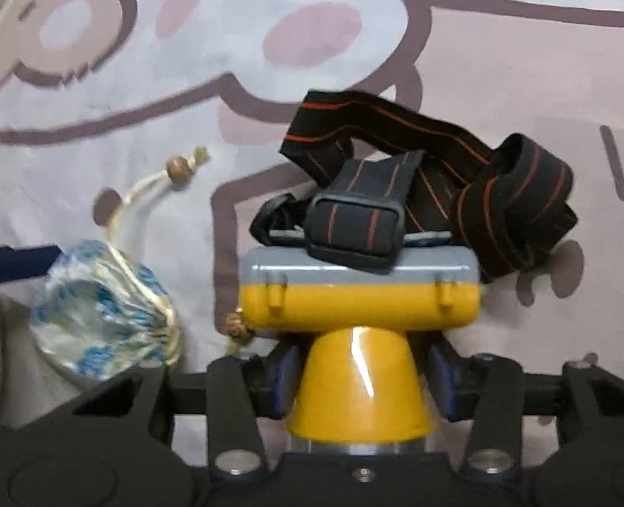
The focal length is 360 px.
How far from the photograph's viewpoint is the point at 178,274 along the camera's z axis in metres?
0.152

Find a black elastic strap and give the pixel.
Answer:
(417, 178)

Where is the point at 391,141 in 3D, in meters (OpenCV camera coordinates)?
(0.031, -0.044, 0.132)

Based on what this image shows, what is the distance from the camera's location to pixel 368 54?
0.144 m

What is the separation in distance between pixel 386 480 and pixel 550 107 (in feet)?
0.510

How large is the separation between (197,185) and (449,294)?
0.116 meters

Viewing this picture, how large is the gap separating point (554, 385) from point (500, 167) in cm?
7.6

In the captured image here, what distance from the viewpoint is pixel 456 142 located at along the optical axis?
0.399 ft

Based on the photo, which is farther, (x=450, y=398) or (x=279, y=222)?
(x=279, y=222)

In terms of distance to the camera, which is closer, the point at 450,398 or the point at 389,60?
the point at 450,398

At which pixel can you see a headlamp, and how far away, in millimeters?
(359, 294), 103 millimeters

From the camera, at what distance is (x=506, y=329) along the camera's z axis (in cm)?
12.2

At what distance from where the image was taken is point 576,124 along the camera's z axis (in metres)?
0.119

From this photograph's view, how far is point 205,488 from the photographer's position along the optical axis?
0.170ft

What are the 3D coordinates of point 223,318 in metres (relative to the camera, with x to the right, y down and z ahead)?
(-0.037, 0.027, 0.144)

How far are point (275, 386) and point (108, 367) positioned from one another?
10.3 cm

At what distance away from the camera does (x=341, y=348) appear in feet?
0.337

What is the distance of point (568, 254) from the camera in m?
0.118
